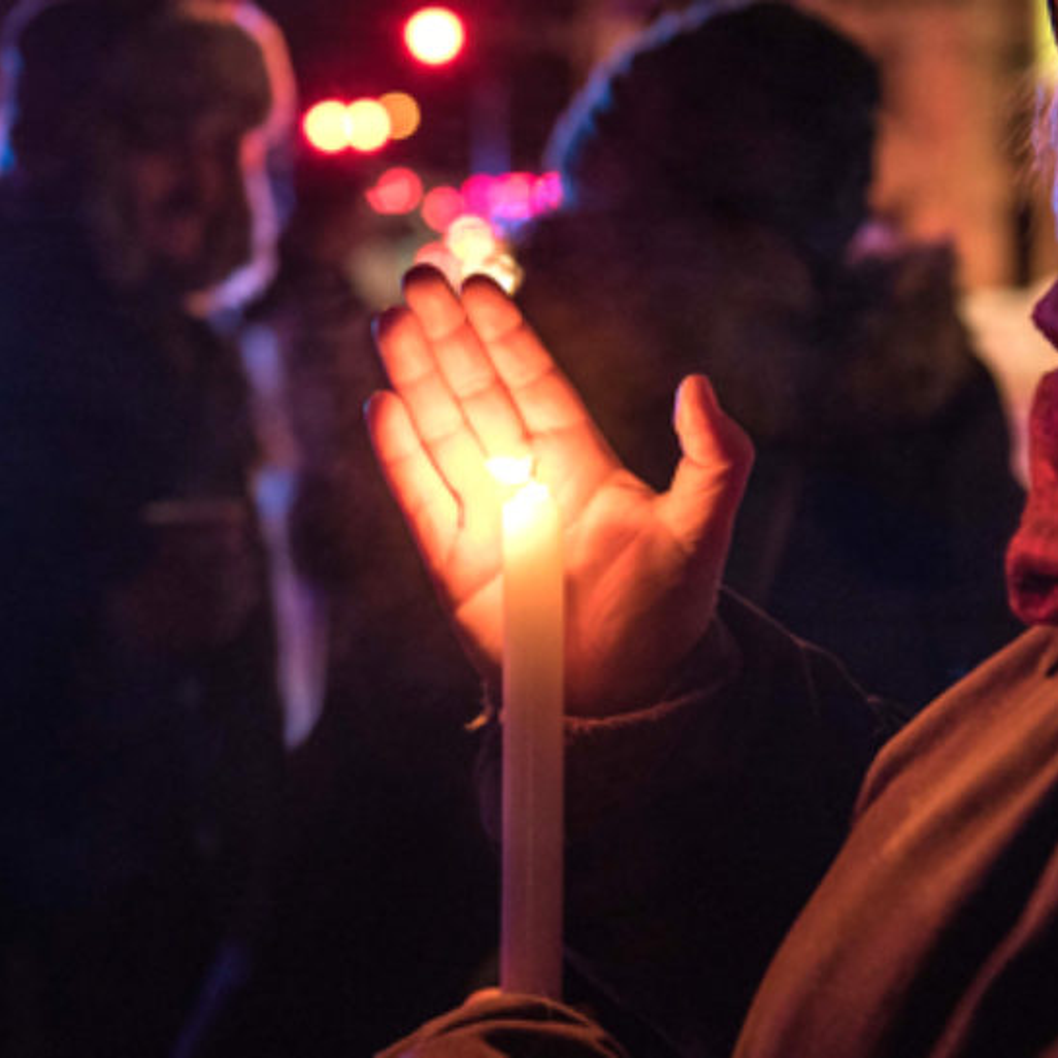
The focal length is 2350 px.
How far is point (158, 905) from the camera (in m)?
1.98
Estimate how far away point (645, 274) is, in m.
1.28
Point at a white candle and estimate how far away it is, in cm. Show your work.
Position in the image: (530, 744)
Opposite edges: (530, 484), (530, 991)
Span in pixels = 991 - 484 = 507 px
Physical span: about 20.5 cm
Depth = focal length * physical span / span in pixels = 2350 * 20.5 / 507 = 95.0 cm
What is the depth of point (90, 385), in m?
2.01
